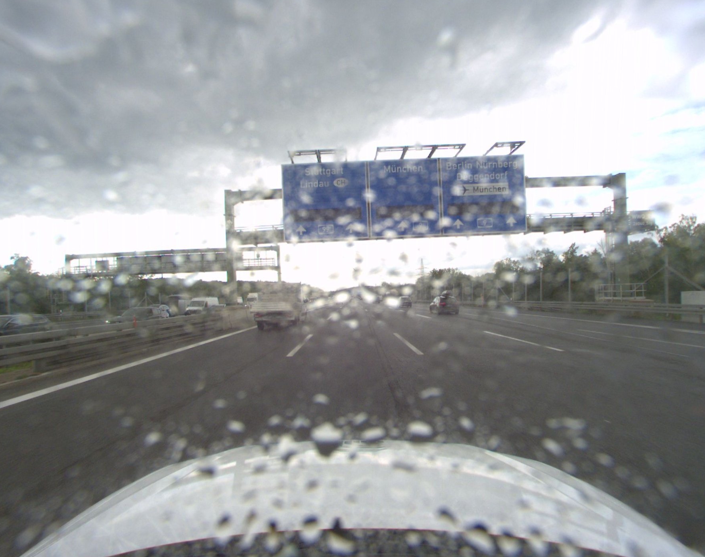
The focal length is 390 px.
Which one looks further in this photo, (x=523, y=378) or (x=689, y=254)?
(x=689, y=254)

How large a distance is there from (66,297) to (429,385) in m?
56.4

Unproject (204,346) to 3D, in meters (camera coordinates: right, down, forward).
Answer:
(-5.04, 2.29, 12.94)

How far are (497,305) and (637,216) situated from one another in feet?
75.5

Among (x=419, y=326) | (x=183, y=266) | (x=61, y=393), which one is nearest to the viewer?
(x=61, y=393)

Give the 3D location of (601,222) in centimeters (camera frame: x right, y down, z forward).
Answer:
(1828, -401, 2895)

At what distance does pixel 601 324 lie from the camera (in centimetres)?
1882

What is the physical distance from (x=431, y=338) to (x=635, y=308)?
61.4 ft

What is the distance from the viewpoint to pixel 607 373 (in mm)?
7290

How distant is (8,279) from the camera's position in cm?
7779

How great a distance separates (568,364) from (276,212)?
2226 centimetres

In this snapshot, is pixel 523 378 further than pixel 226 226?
No

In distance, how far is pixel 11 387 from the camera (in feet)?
22.6

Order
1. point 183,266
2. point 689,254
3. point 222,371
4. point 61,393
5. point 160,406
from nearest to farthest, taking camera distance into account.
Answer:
point 160,406 → point 61,393 → point 222,371 → point 183,266 → point 689,254

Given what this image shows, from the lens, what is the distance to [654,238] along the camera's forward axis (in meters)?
70.9

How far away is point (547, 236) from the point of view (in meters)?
26.7

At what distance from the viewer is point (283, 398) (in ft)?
19.3

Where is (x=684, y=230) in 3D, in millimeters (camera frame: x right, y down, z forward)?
(53377, -7504, 63384)

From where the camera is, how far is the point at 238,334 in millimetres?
17531

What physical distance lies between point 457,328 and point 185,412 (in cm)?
1497

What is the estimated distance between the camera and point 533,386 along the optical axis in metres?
6.37

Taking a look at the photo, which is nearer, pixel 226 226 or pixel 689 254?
pixel 226 226

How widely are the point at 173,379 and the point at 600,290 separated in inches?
1298
